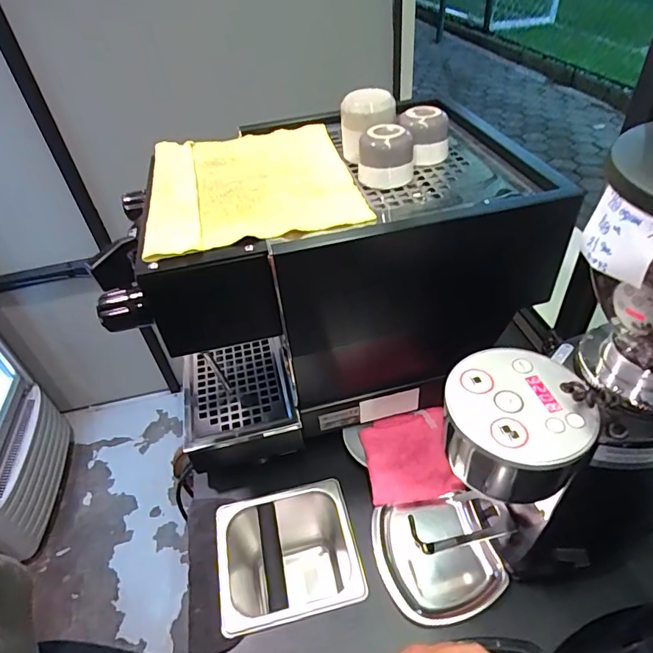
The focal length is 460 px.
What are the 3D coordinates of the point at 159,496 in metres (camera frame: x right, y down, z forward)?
(-0.606, 0.617, 1.658)

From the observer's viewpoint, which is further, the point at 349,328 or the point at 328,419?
the point at 328,419

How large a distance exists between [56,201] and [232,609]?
123.2 centimetres

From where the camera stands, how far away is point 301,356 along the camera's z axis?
1.700 feet

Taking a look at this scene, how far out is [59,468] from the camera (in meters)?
1.80

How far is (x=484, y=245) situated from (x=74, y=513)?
5.704 ft

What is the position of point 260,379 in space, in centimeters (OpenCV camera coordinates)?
(-9.7, 7.9, 67.3)

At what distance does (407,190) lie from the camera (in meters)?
0.52

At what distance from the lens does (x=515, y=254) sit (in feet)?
1.63

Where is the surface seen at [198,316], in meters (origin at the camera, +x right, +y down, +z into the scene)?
(-0.130, -0.010, 0.467)

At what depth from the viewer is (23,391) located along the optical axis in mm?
1620

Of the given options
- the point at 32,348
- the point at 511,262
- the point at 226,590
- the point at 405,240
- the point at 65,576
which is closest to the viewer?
the point at 405,240

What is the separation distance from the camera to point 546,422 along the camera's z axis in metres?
0.37

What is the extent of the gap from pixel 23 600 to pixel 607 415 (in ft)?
1.59

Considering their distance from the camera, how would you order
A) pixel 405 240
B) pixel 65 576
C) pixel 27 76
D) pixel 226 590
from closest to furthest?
1. pixel 405 240
2. pixel 226 590
3. pixel 27 76
4. pixel 65 576

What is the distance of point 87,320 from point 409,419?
4.508ft

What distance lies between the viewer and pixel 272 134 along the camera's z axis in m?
0.67

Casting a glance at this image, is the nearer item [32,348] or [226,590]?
[226,590]

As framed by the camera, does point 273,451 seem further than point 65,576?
No

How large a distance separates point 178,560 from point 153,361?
2.431 feet

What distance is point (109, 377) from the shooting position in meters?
1.83

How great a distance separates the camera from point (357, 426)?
2.280 feet

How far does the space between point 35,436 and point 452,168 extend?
1.71 meters
